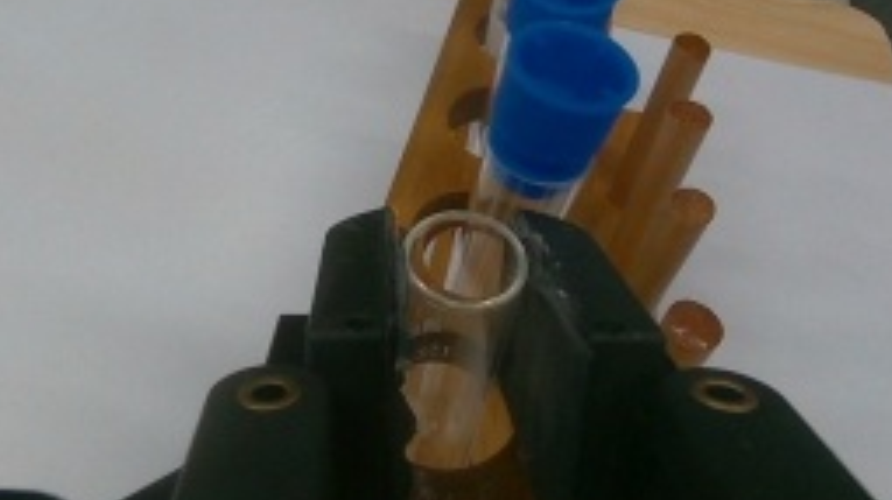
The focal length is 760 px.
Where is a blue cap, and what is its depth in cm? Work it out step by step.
Position in the image: (571, 75)
Edges: (508, 166), (593, 34)
Apparent size = √((593 - 508)² + (166 - 34)²) = 157 px
Physical size ≈ 1.6 cm
Depth = focal length × physical size / apparent size = 760 × 1.6 / 157 = 7.7 cm
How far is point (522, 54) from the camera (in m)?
0.077
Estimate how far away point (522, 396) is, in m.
0.087
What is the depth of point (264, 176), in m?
0.253
